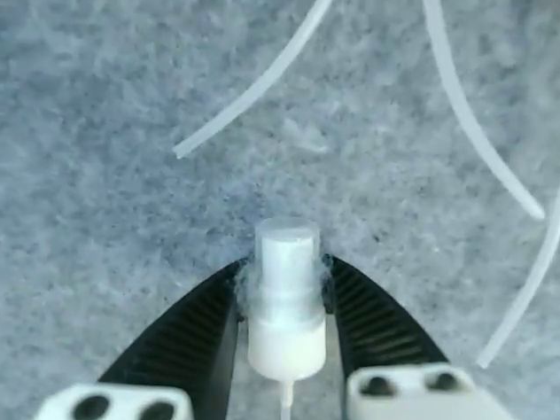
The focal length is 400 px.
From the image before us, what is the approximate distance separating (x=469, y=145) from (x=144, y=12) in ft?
0.29

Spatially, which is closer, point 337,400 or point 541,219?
point 541,219

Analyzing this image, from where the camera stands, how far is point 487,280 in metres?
0.12

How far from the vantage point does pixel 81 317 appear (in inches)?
5.30

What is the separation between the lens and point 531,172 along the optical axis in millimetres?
108

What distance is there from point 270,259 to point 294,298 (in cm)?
1.3

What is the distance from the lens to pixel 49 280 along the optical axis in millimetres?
129

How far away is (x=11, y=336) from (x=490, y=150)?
0.16 meters

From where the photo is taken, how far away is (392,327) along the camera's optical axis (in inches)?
3.71

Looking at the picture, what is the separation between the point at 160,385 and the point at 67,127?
7.1cm

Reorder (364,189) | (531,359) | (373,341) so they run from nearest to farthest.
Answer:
(373,341) < (364,189) < (531,359)

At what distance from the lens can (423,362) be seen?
83 millimetres

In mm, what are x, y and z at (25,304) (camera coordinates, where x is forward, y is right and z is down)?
(133, -84, 31)

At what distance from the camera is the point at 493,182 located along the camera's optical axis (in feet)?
0.36

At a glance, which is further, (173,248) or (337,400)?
(337,400)

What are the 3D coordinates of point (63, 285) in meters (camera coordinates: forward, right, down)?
(0.130, -0.070, 0.024)

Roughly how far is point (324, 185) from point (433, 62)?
0.04 meters

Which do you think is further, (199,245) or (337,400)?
(337,400)

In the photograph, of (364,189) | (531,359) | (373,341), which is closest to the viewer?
(373,341)

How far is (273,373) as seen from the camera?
11.7 cm

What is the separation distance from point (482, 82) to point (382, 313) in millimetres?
62

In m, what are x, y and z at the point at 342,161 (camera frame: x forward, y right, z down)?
(0.109, 0.017, -0.013)

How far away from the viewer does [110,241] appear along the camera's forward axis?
12.2 cm
